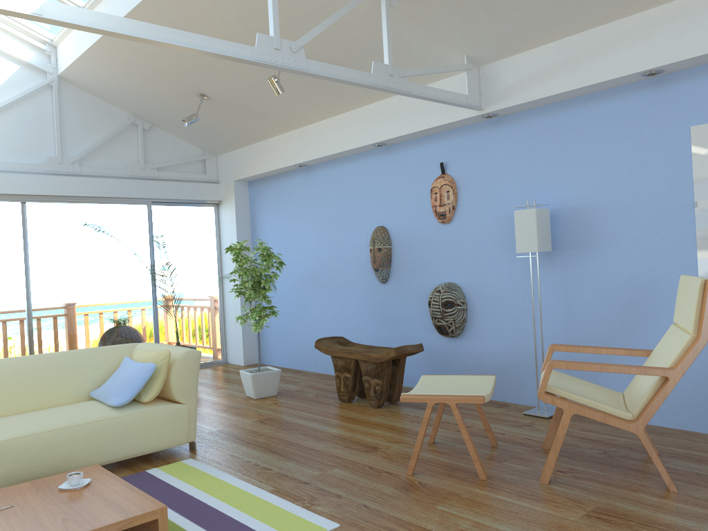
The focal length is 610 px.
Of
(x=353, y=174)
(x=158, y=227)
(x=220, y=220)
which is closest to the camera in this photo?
(x=353, y=174)

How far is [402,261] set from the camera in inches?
218

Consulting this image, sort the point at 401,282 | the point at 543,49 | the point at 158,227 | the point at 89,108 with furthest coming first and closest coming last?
the point at 158,227 → the point at 89,108 → the point at 401,282 → the point at 543,49

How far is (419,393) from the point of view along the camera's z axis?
11.1ft

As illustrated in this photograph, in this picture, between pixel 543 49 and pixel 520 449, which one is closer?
pixel 520 449

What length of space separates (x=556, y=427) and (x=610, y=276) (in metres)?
1.16

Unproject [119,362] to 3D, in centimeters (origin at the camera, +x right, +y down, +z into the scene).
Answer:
(-162, 67, 425)

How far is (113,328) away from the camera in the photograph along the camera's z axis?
6645mm

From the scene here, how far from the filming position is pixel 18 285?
19.8 ft

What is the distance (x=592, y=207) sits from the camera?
13.7ft

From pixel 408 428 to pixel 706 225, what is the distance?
2.25 meters

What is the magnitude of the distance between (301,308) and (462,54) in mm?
3304

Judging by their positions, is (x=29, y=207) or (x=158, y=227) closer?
(x=29, y=207)

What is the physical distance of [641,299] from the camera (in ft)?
13.0

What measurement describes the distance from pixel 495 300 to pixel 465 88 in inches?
64.9

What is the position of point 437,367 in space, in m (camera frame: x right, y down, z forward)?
(0.72, 0.88, 5.27)

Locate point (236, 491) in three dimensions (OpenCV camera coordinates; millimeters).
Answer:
(-598, 1149, 3110)

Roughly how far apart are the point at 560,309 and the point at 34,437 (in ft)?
11.2

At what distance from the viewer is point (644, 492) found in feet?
9.36

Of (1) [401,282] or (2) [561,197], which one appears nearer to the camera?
(2) [561,197]

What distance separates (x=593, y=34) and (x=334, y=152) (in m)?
2.62

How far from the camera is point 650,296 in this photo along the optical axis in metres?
3.91

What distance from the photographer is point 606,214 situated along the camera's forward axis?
13.4 ft
